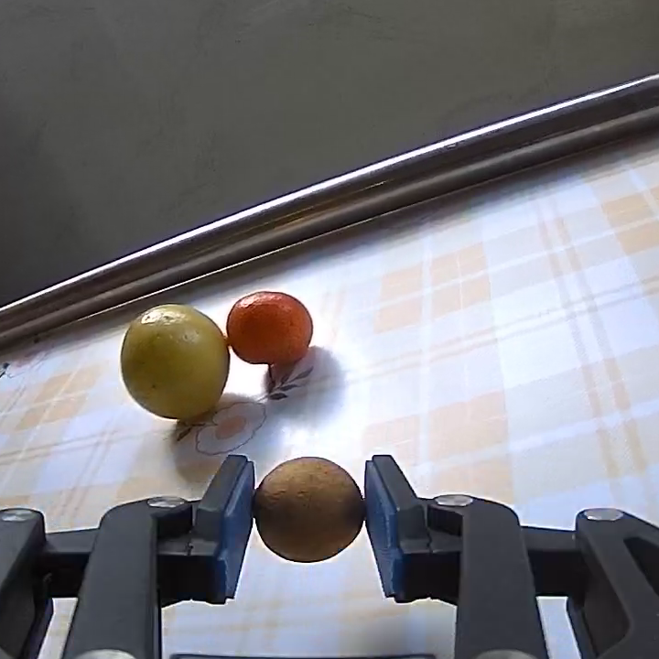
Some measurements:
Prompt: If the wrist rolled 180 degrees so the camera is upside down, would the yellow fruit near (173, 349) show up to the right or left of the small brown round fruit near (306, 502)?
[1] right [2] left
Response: [1]

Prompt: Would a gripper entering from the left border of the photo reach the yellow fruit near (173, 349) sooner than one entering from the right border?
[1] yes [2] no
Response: [1]

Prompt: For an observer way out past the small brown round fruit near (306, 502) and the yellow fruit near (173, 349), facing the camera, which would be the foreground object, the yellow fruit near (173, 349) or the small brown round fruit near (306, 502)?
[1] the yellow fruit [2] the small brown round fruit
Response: [1]

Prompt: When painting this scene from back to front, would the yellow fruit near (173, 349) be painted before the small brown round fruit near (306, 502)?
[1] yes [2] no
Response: [1]

